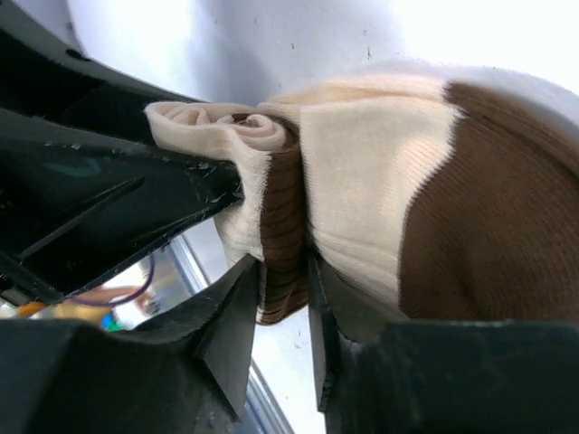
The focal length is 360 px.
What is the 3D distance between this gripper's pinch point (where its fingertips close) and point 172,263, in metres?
0.34

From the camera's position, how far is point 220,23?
15.4cm

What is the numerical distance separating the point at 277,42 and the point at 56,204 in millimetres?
93

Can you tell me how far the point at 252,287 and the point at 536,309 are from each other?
8.4 centimetres

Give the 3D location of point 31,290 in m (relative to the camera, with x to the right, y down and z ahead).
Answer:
(-0.094, 0.027, 0.125)

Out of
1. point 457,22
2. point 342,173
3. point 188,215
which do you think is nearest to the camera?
point 457,22

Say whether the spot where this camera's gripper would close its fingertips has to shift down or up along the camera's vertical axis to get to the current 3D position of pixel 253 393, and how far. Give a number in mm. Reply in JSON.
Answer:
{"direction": "down", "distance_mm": 145}

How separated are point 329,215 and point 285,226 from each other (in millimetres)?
18

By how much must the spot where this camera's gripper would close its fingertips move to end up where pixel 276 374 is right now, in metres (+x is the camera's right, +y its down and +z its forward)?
(-0.010, 0.100, 0.115)

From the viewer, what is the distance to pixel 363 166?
0.10m

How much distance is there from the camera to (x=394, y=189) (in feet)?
0.29

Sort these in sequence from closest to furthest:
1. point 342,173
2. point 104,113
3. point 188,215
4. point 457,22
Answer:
point 457,22 < point 342,173 < point 188,215 < point 104,113

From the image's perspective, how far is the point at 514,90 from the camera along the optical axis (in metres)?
0.07

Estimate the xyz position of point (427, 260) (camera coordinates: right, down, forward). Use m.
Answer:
(0.032, 0.011, 0.087)

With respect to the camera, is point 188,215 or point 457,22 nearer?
point 457,22

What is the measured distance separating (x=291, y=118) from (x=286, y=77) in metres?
0.02

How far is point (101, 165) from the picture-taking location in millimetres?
109

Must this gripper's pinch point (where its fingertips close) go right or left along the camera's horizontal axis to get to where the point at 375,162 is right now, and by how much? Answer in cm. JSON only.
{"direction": "right", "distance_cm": 2.6}

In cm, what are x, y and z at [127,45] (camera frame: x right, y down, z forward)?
(-14.5, -14.4, 30.0)

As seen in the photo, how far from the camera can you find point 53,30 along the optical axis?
54.3 cm

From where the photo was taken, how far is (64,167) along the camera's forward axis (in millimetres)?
108

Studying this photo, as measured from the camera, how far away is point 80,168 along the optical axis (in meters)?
0.11

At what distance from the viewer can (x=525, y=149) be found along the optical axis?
6.3cm

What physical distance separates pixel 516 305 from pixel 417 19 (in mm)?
65

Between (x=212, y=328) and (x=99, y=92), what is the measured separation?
119mm

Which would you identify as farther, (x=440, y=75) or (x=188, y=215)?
(x=188, y=215)

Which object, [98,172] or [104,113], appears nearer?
[98,172]
